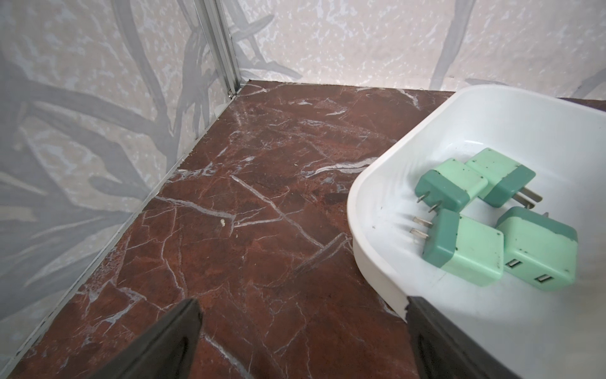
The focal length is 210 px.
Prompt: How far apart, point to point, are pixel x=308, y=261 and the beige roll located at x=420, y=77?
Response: Beige roll not visible.

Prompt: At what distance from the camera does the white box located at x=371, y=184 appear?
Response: 17.1 centimeters.

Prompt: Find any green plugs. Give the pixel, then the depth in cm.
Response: x=465, y=250, 15.5 centimeters

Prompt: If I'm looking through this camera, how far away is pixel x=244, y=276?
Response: 18.5 centimeters.

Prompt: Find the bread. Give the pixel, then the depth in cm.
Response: No bread visible.

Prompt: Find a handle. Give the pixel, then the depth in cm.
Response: Not in the image.

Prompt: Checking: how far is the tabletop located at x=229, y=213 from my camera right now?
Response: 22.7 centimeters.

